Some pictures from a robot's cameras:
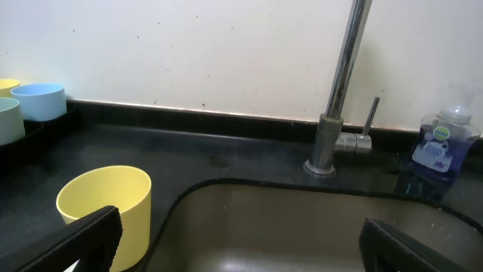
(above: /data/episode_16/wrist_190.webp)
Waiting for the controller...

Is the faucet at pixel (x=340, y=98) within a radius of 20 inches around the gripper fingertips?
yes

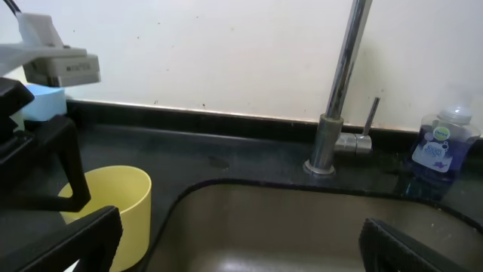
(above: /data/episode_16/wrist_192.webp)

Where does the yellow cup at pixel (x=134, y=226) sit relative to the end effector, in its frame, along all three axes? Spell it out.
left four inches / down four inches / forward three inches

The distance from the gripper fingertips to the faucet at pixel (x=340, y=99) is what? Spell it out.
thirteen inches

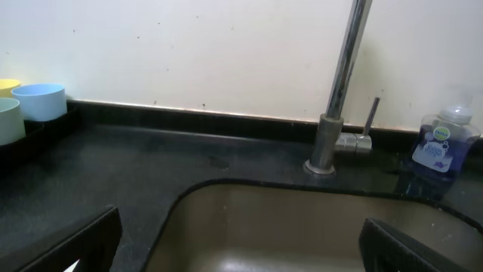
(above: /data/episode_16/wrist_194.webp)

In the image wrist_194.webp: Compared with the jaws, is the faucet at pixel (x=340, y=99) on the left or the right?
right

